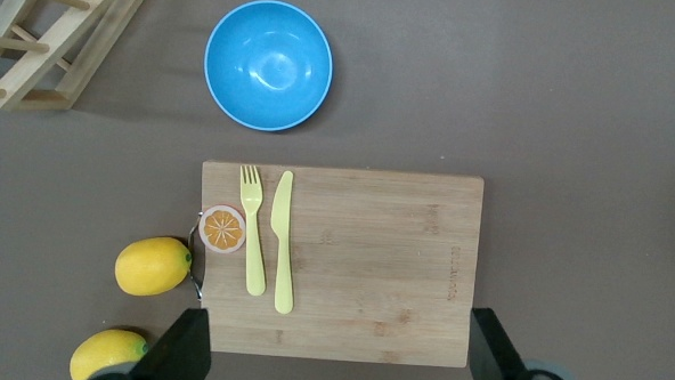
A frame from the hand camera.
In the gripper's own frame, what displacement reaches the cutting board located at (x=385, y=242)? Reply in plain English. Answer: It's 3.0 centimetres right, 7.8 centimetres down and 35.5 centimetres forward in the gripper's frame.
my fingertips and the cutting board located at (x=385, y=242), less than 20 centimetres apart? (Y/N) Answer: N
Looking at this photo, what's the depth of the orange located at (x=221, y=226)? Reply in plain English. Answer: Roughly 52.3 centimetres from the viewpoint.
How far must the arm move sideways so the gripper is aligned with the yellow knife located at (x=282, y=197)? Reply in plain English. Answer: About 9.2 centimetres left, I think.
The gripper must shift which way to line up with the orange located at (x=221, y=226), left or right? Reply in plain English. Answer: It's left for the orange located at (x=221, y=226).
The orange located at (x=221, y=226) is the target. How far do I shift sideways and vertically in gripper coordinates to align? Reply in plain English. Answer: To center the orange located at (x=221, y=226) on the tool axis, the gripper moves 16.5 centimetres left and 5.9 centimetres down.
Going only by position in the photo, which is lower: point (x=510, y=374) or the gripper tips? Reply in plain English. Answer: In the photo, point (x=510, y=374) appears lower than the gripper tips.
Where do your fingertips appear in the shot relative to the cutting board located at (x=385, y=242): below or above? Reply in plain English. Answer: The fingertips appear below the cutting board located at (x=385, y=242) in the shot.
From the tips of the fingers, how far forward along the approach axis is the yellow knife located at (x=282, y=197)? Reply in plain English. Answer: About 35.4 centimetres along the axis.
